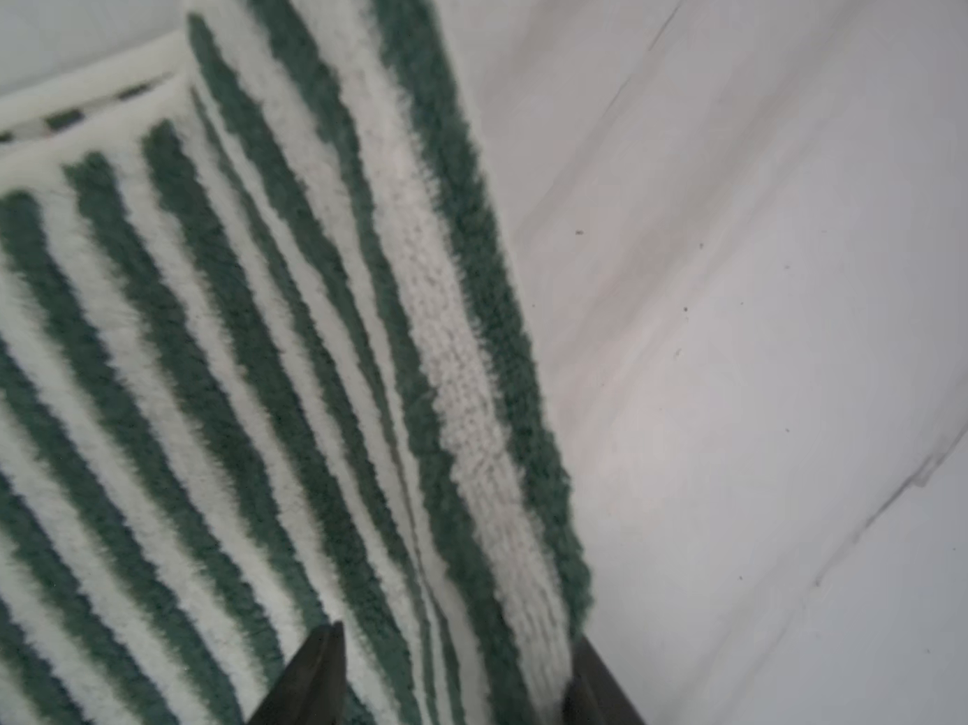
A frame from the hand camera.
In the wrist camera view, aligning the jaws with the green-and-white striped towel near (x=167, y=407) takes a move of 6.9 cm to the left and 3.1 cm up.
The forward distance from the fingertips along the gripper's pointing direction to the green-and-white striped towel near (x=167, y=407) is 3.6 cm.
